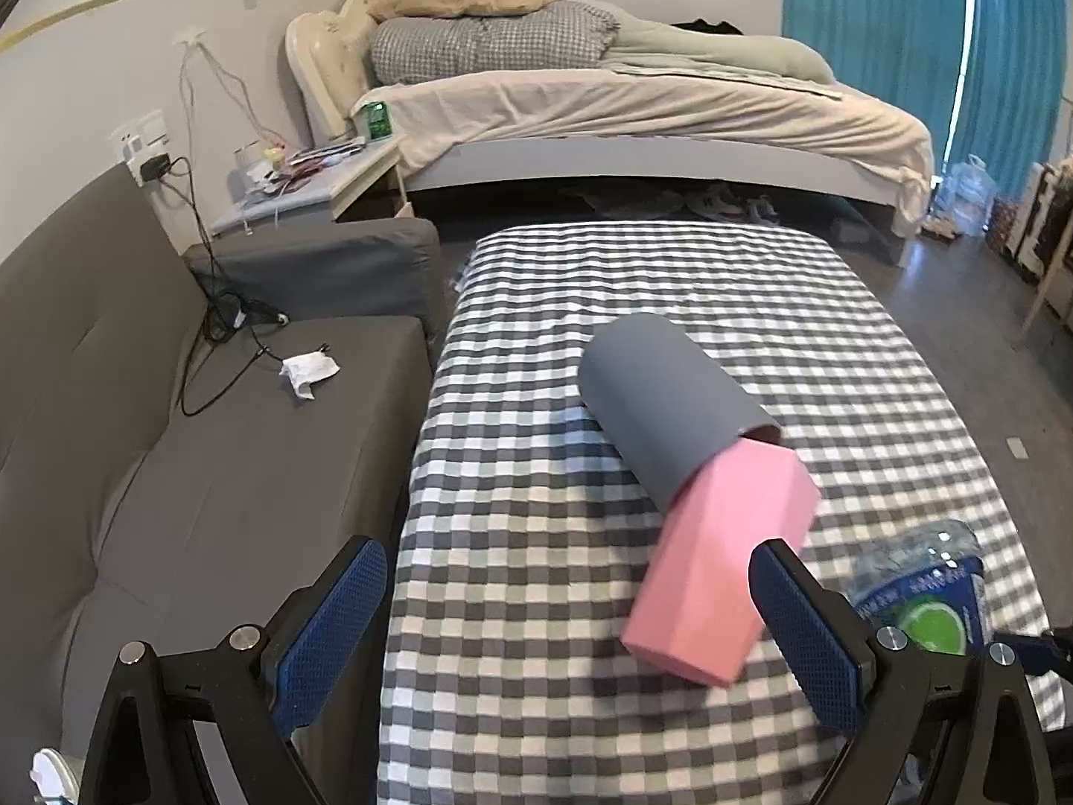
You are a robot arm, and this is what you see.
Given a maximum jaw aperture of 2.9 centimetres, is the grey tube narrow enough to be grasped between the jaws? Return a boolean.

False

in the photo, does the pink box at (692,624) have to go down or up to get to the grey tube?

Up

